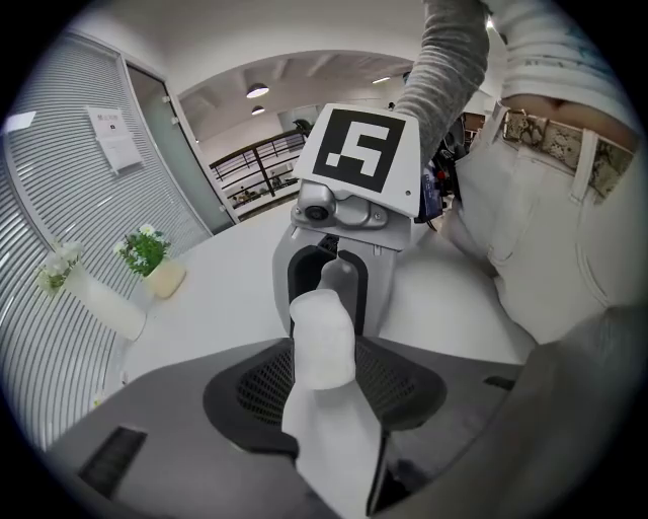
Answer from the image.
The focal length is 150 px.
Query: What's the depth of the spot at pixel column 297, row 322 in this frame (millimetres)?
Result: 113 millimetres or so.
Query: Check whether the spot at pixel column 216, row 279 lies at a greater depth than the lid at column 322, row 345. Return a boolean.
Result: True
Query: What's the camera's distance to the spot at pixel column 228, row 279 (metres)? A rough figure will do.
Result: That's 0.29 metres.
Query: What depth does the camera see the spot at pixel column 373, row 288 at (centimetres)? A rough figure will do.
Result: That's 13 centimetres.
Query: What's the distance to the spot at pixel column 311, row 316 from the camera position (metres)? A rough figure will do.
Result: Close to 0.11 metres.
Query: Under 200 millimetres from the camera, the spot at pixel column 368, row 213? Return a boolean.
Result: True
